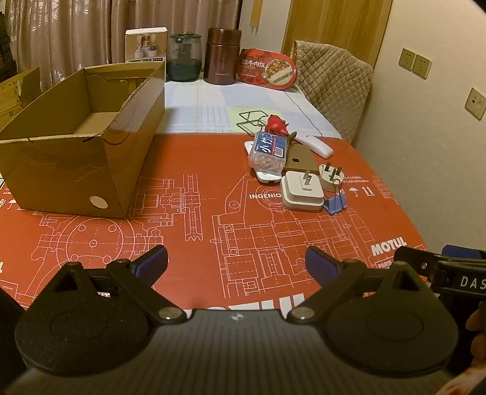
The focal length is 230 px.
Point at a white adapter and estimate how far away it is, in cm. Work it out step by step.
Location: (302, 194)
Edge pixels: (280, 189), (323, 193)
Size in pixels = √((323 - 280)² + (193 - 189)²) = 43 px
True size ≈ 6.5 cm
Distance = focal length × true size / size in pixels = 230 × 6.5 / 43 = 34.8 cm
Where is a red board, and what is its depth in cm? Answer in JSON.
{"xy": [225, 228], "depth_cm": 29.2}
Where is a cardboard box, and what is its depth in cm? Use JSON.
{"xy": [144, 44], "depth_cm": 53.5}
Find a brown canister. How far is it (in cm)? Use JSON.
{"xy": [221, 58], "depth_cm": 62.8}
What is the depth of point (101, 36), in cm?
108.5
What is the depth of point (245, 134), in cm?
47.6
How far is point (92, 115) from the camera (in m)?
0.466
